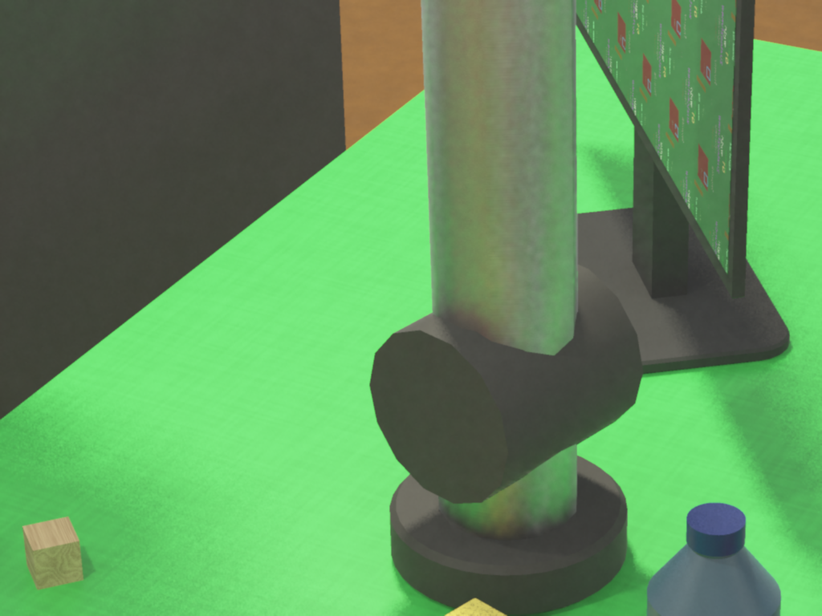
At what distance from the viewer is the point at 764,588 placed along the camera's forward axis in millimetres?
1406

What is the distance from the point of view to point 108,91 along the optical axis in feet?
7.214

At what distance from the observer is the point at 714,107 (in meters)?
1.625

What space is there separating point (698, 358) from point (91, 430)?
39.8 cm

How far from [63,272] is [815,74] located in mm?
620

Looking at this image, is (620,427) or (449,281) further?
(620,427)

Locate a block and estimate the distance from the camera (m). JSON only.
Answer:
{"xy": [53, 553], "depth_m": 1.615}

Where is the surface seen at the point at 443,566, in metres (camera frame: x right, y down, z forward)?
(0.018, 0.147, 1.579)

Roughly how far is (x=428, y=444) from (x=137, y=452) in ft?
0.857

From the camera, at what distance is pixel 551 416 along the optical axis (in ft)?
5.050

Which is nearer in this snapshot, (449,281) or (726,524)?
(726,524)

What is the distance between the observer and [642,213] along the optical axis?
74.31 inches

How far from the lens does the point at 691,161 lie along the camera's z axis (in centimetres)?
169.4

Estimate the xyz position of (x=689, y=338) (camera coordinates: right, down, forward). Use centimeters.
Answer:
(18.5, 2.0, 183.9)

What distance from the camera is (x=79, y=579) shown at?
5.345ft

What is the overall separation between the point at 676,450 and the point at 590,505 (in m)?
0.134

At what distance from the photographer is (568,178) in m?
1.504

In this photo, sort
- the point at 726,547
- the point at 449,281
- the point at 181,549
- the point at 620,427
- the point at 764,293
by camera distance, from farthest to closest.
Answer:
the point at 764,293 > the point at 620,427 > the point at 181,549 > the point at 449,281 > the point at 726,547
